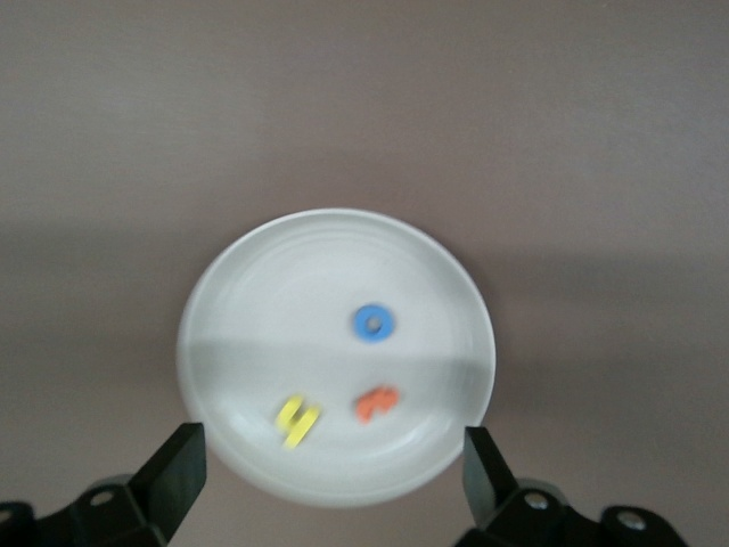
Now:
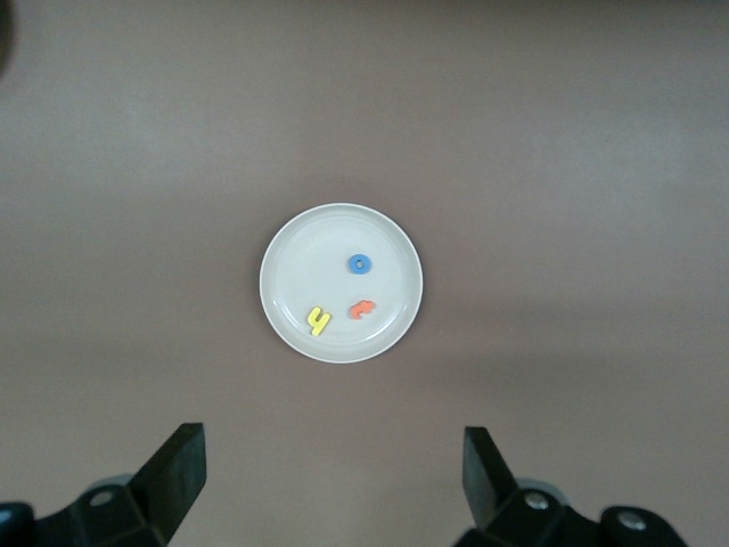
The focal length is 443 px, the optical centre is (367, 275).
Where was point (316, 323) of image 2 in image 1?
[292, 425]
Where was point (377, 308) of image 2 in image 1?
[406, 401]
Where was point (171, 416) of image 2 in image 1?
out of view
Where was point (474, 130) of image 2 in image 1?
[611, 58]
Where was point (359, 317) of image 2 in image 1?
[372, 416]
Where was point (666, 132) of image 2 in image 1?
out of view
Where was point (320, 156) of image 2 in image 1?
[299, 115]
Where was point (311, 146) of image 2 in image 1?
[282, 94]
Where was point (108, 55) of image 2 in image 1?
out of view
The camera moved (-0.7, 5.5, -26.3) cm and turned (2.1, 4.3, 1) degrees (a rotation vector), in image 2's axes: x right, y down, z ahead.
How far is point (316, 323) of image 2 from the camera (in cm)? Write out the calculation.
Same point in image 1: (292, 425)
Lens distortion: small
With the camera's turn undone = (292, 425) rotated by (-2.1, -4.3, -1) degrees = (259, 447)
Shift in y = 447 − 323 = 124 px
Pixels from centre = 447 − 275 = 172 px
Depth = (focal length × move down − pixels from centre × move ahead) ÷ shift = (443 × 5.5 − 172 × (-26.3)) ÷ 124 = (2436.5 − (-4523.6)) ÷ 124 = 6960.1 ÷ 124 = 56.1 cm
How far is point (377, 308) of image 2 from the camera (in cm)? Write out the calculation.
Same point in image 1: (406, 401)
Lens distortion: small
With the camera's turn undone = (406, 401) rotated by (-2.1, -4.3, -1) degrees = (375, 418)
Shift in y = 418 − 308 = 110 px
Pixels from centre = 418 − 275 = 143 px
Depth = (focal length × move down − pixels from centre × move ahead) ÷ shift = (443 × 5.5 − 143 × (-26.3)) ÷ 110 = (2436.5 − (-3760.9)) ÷ 110 = 6197.4 ÷ 110 = 56.3 cm
